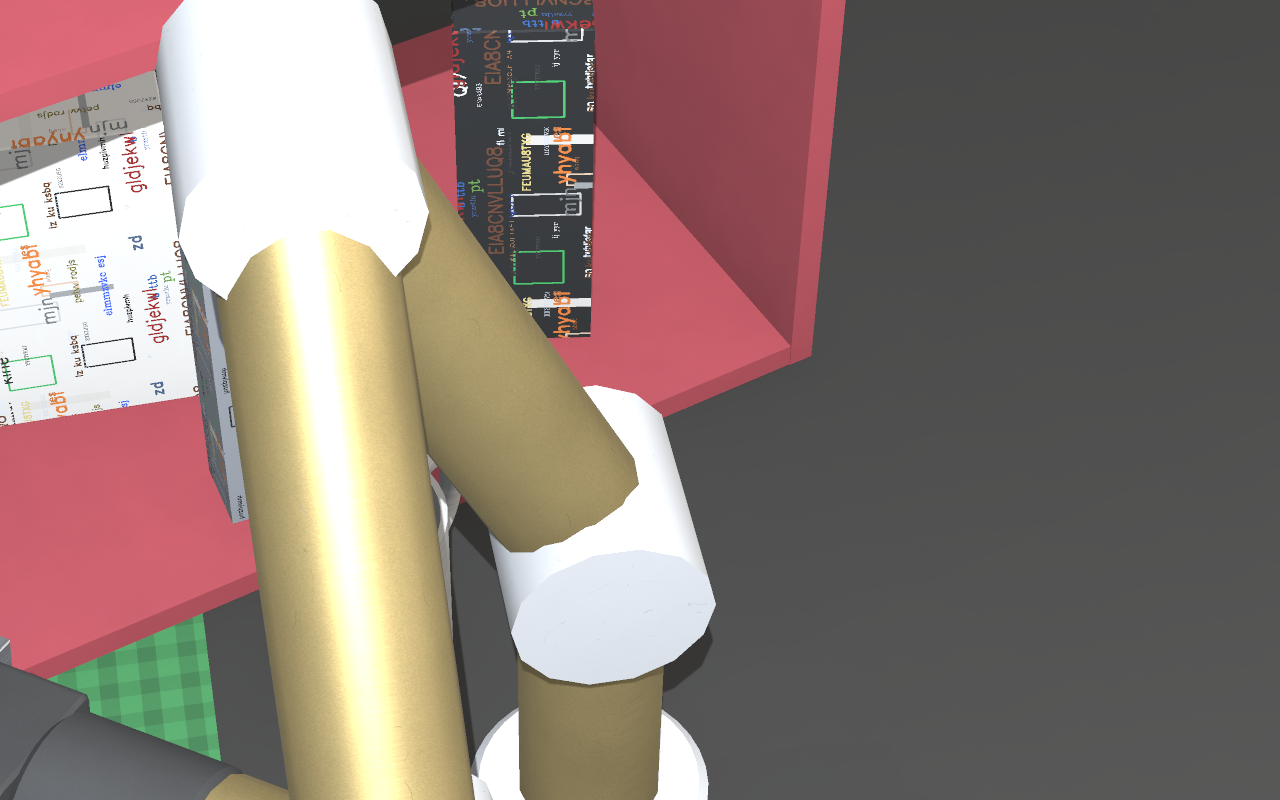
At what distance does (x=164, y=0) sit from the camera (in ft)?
3.379

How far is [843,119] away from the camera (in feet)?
4.879

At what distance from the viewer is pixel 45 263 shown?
1234mm

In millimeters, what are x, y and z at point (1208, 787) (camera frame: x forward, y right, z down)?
(1191, 244, 167)

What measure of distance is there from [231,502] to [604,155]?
1.007ft

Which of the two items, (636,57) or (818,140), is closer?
(818,140)

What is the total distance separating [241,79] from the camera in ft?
2.722

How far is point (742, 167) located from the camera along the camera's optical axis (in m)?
1.323

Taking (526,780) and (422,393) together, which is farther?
(526,780)

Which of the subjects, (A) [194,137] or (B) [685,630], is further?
(B) [685,630]

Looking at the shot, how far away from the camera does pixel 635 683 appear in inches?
41.76

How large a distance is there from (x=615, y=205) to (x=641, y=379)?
124mm

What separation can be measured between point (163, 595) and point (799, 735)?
289mm

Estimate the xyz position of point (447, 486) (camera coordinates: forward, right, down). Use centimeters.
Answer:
(123.6, -8.6, 3.9)

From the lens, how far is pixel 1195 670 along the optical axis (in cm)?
123.4

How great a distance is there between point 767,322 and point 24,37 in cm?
46.0

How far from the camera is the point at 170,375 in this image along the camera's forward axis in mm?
1302
